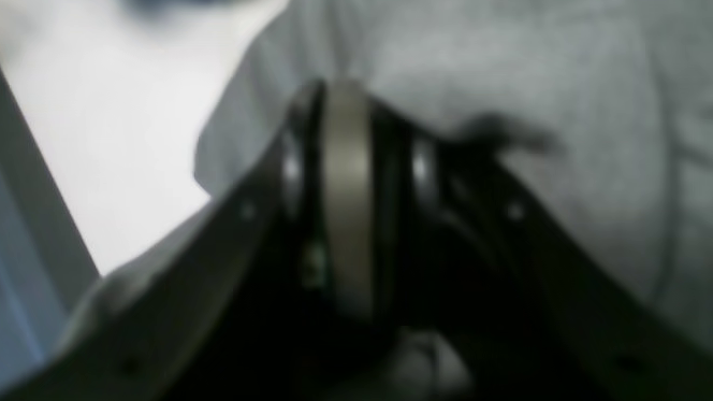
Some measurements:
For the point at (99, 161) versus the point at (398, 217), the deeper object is the point at (99, 161).
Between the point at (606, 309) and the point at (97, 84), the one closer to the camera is the point at (606, 309).
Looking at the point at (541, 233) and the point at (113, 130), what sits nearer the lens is the point at (541, 233).
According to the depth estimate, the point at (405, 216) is 0.10 m from the camera.
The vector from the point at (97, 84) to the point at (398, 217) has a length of 0.19 m.
